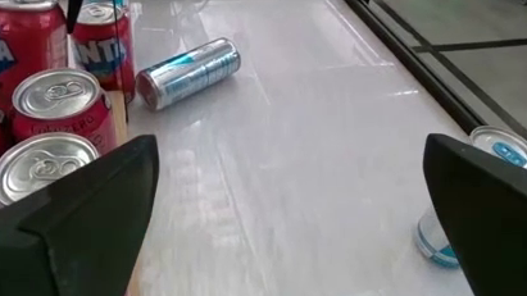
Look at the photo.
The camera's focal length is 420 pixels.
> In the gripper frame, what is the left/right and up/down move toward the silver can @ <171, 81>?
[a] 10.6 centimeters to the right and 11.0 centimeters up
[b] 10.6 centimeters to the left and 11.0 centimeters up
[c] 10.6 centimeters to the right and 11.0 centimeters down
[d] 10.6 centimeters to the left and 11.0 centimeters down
[d] 10.6 centimeters to the left and 11.0 centimeters down
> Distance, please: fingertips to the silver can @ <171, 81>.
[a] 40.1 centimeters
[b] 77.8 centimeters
[a] 40.1 centimeters
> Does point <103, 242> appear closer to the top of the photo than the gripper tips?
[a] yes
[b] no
[b] no
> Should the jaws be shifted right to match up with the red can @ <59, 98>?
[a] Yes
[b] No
[b] No
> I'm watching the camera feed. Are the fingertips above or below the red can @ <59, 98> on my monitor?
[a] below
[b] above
[a] below
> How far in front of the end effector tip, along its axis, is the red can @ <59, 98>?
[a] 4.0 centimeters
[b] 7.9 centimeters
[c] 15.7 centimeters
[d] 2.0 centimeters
[c] 15.7 centimeters
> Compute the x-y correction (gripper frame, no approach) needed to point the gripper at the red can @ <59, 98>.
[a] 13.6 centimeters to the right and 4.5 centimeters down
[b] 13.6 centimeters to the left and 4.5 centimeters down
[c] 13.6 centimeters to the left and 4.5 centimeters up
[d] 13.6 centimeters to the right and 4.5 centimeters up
[b] 13.6 centimeters to the left and 4.5 centimeters down
